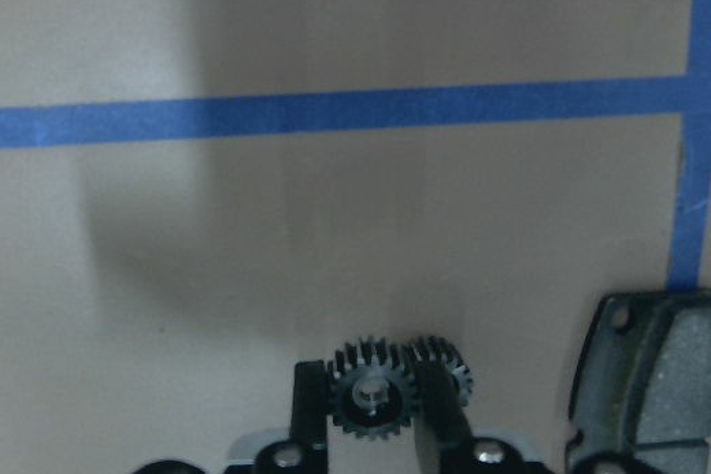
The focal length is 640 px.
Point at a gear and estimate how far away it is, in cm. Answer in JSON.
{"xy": [373, 382], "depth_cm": 15.5}
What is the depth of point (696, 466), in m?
0.189
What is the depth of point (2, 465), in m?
0.172
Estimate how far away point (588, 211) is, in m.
0.174
